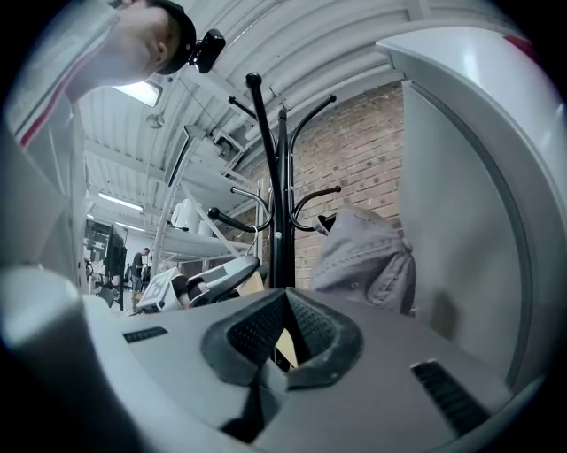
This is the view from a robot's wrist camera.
> Along the viewing direction, how far away is the spot at column 308, row 253?
around 751 mm
> Can the camera see the rack pole right now?
yes
